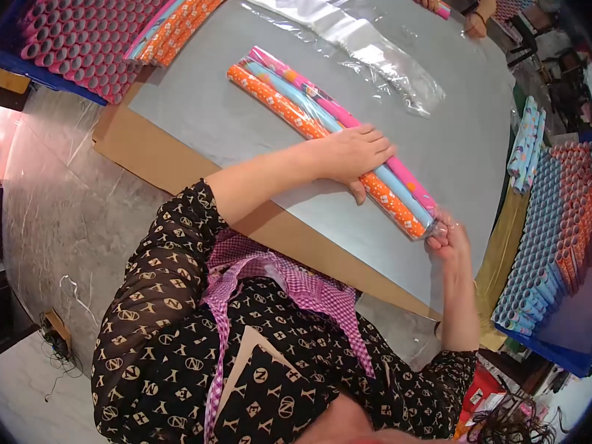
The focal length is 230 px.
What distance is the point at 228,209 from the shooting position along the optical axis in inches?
11.40

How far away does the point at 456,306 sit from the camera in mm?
317

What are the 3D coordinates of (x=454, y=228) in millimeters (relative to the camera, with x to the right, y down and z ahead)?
(282, 12, 335)

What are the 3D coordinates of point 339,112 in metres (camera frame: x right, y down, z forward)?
(0.076, -0.188, 0.357)

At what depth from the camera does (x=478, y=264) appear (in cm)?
41.0

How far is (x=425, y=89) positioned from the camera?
1.193ft

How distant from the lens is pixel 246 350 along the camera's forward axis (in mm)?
161

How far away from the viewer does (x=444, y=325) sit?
0.33 meters

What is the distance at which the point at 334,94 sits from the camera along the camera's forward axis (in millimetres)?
391

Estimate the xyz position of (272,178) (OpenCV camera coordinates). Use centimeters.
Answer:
(-3.0, -5.6, 29.4)

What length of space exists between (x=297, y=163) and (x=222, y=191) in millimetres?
106

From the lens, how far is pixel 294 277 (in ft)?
0.99

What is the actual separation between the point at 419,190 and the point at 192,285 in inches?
15.27

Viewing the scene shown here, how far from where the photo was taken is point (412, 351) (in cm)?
104.4
